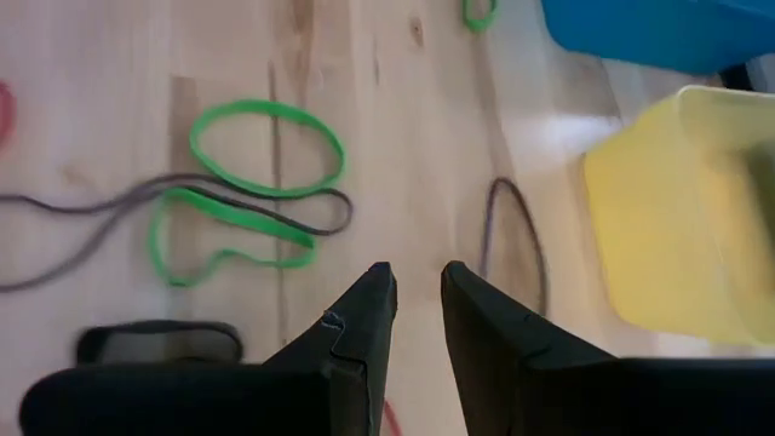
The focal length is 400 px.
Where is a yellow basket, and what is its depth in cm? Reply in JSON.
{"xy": [684, 247], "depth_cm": 18.2}
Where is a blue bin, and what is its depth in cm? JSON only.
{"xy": [695, 36], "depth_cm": 25.4}
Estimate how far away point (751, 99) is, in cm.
22.4
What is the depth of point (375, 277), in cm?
9.3
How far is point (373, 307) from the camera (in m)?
0.077
